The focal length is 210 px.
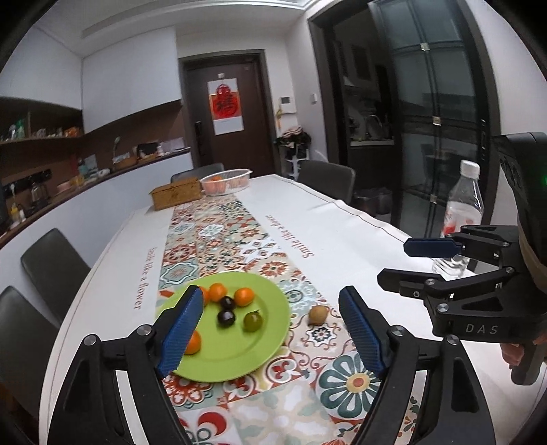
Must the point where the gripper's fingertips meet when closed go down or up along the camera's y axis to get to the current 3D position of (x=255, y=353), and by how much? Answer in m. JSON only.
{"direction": "down", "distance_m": 0.118}

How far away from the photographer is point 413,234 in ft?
4.22

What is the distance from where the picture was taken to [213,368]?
21.8 centimetres

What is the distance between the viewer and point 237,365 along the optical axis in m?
0.22

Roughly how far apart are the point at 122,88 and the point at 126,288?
6.277 feet

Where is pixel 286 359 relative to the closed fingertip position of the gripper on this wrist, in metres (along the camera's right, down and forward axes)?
(0.020, 0.129, 0.106)

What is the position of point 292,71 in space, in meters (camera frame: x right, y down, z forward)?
(0.243, -1.864, 1.904)

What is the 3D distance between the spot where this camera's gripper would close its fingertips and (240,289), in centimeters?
21.1

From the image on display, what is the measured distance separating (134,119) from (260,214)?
1874mm

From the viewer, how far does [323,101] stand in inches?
64.63

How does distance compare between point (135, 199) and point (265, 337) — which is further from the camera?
point (135, 199)

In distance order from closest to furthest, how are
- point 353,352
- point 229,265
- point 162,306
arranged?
point 353,352 → point 162,306 → point 229,265

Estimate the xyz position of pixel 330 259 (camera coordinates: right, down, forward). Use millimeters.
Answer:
(122, 55, 422)

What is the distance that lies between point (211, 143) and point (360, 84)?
196.4cm

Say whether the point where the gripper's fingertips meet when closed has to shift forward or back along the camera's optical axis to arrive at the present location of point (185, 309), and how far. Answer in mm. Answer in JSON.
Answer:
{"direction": "back", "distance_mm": 36}

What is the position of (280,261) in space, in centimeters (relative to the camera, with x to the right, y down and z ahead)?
(2.0, 6.1, 43.8)

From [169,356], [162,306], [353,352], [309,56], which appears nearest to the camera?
[169,356]

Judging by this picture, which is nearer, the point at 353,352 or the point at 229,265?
the point at 353,352

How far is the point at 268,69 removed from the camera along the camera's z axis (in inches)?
73.60

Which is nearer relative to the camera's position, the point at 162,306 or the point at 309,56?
the point at 162,306

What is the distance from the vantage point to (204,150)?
85.52 inches

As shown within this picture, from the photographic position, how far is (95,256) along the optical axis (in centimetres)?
108.8

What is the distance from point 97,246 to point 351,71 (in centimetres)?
308.0

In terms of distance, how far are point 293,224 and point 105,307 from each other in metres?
0.54

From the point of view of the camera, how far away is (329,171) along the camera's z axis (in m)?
0.79

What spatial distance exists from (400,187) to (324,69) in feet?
4.17

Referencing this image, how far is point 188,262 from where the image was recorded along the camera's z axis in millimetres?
479
